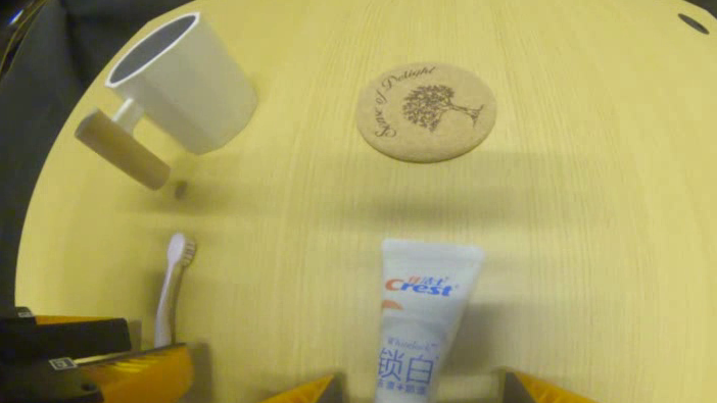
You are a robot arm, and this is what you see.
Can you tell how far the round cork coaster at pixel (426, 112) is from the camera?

19.7 centimeters, roughly.

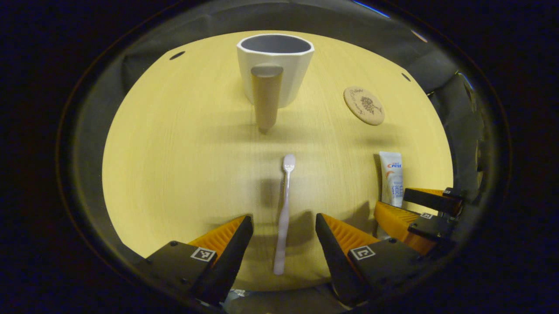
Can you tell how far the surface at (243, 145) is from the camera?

16.4 centimeters, roughly.

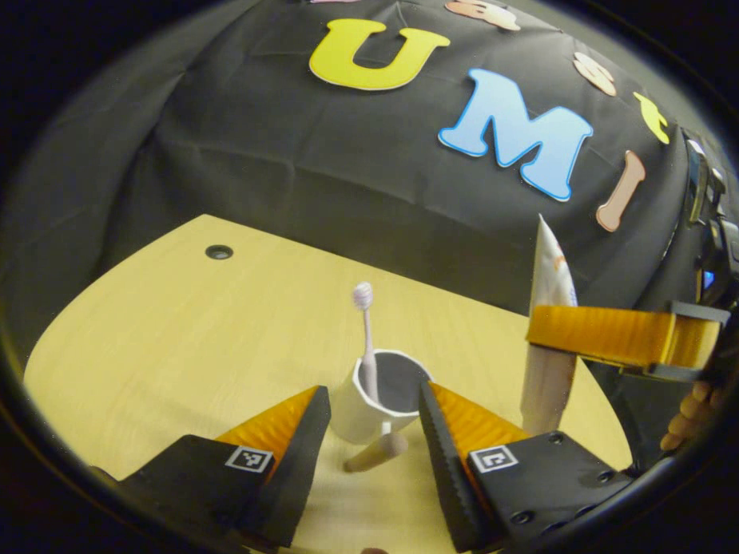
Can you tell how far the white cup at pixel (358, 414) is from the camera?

19.6 centimeters, roughly.

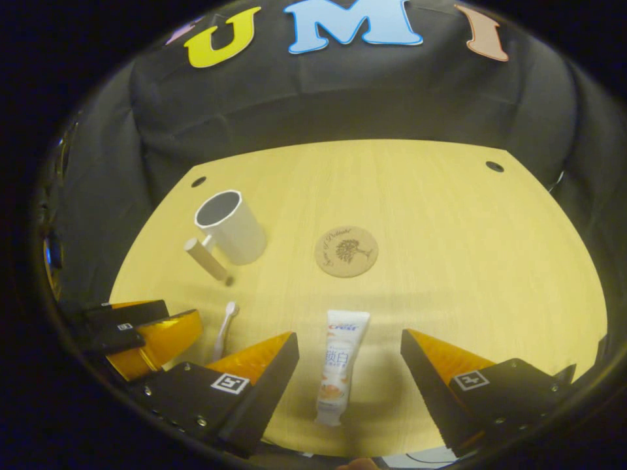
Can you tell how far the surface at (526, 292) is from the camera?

16.9 centimeters, roughly.

